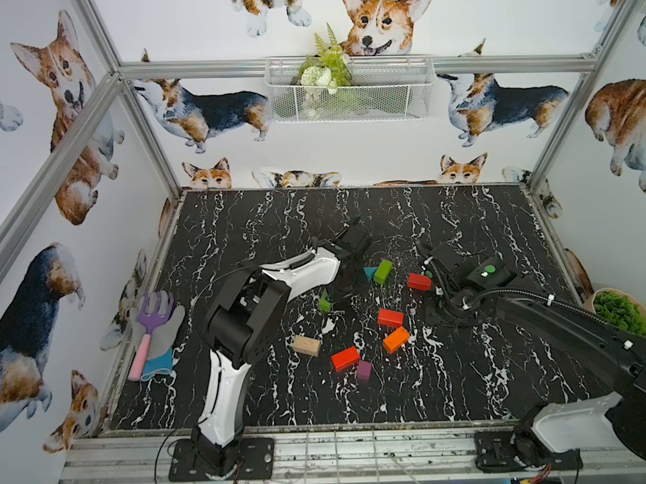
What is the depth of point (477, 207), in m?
1.191
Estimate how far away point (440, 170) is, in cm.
124.4
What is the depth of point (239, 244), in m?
1.103
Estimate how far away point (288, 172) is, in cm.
126.1
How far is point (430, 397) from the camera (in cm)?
83.0
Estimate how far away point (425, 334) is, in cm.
92.1
